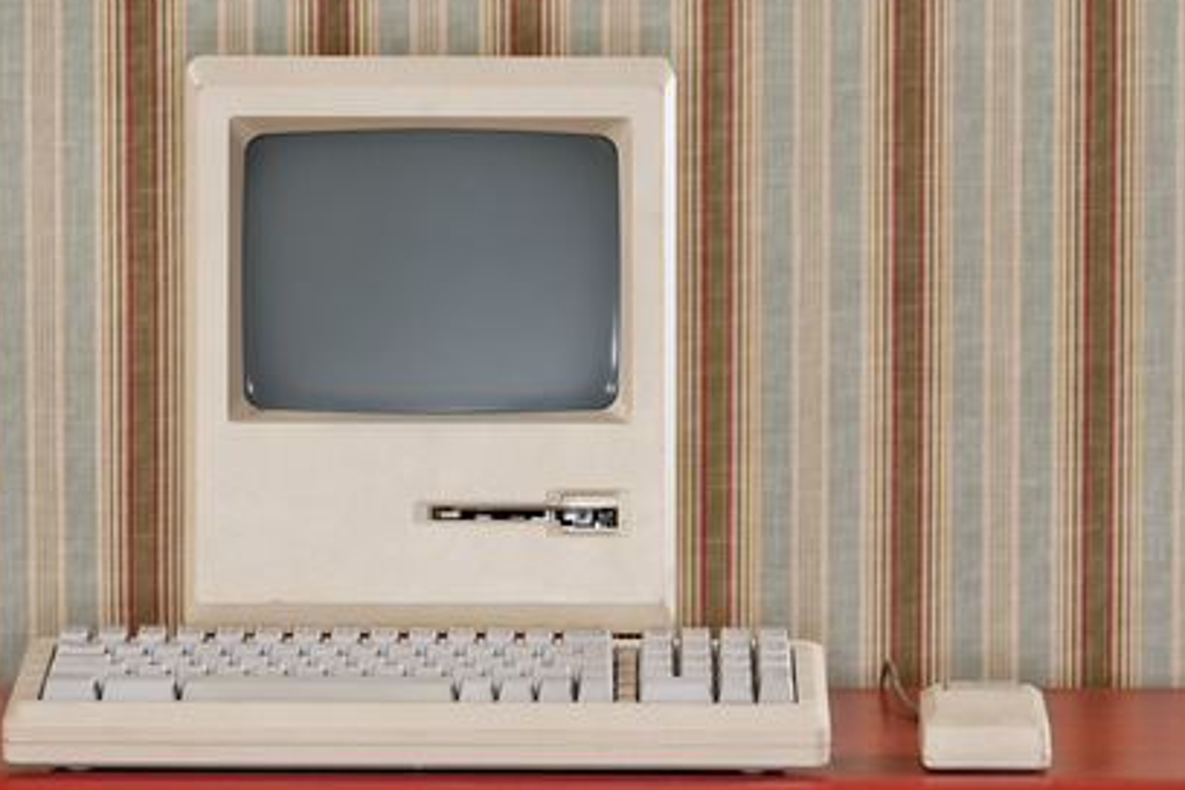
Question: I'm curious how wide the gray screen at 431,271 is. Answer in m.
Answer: 0.2 m

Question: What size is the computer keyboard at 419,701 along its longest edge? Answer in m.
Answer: 0.4 m

